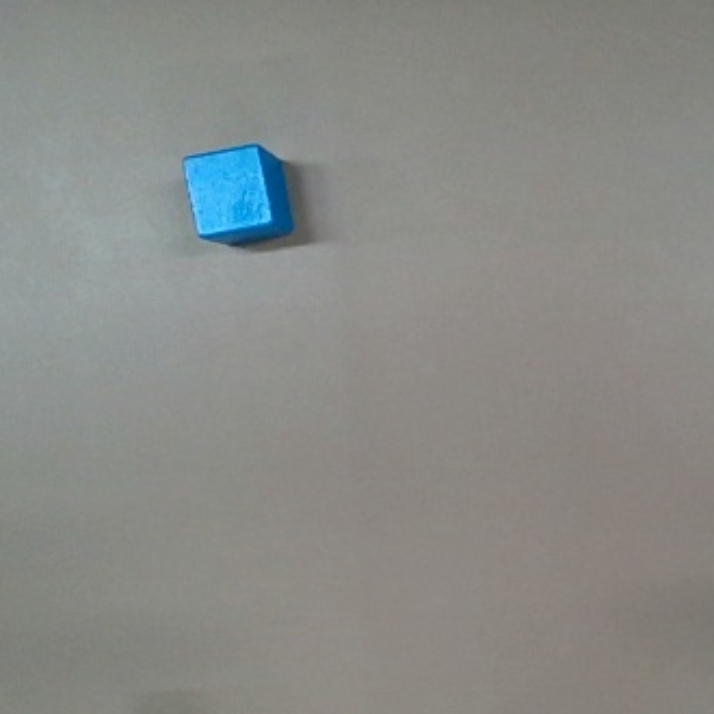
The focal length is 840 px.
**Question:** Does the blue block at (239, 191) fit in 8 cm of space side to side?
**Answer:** Yes.

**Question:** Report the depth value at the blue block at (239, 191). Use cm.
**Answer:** Approx. 50.5 cm.

